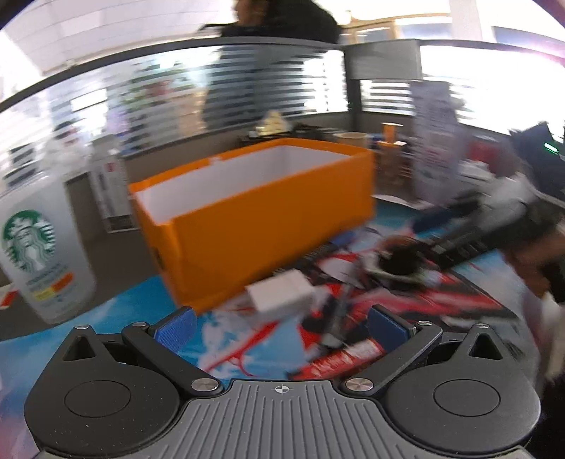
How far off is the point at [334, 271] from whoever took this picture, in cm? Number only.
28.6
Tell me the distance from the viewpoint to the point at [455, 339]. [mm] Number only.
76
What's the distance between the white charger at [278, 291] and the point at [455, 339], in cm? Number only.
17.3
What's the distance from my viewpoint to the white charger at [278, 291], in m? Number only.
0.235
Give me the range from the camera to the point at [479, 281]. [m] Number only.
0.235
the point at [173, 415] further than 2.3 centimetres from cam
Yep.
